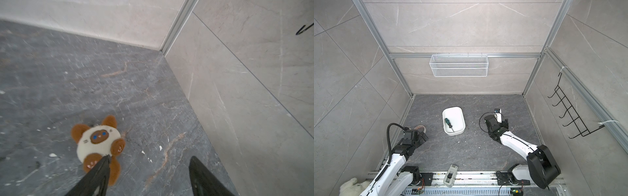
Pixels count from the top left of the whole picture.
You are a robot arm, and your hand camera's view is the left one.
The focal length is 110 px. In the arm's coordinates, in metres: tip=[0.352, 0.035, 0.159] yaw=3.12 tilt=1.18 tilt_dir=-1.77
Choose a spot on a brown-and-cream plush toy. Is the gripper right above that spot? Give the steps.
Brown-and-cream plush toy: pixel (97, 141)
Going straight down, the gripper lands at: (121, 177)
Gap right in the image ~ -0.055 m
Gap up in the image ~ 0.044 m
Image right, in the arm's axes = (cos(yaw), sin(yaw)) = (cos(3.12), sin(3.12)) = (-1.000, 0.022)
Image up, in the arm's axes = (-sin(yaw), cos(yaw)) = (-0.022, -1.000)
Move = gap right * image right + gap up * image up = -0.055 * (-1.000, 0.022) + 0.044 * (-0.022, -1.000) = (0.054, -0.045) m
Target = tip + move = (0.352, 0.035) + (0.054, -0.045) = (0.406, -0.010) m
Distance to move = sqrt(0.054**2 + (-0.045)**2) = 0.070 m
Lined up (within 0.02 m)? 0.070 >= 0.02, so no
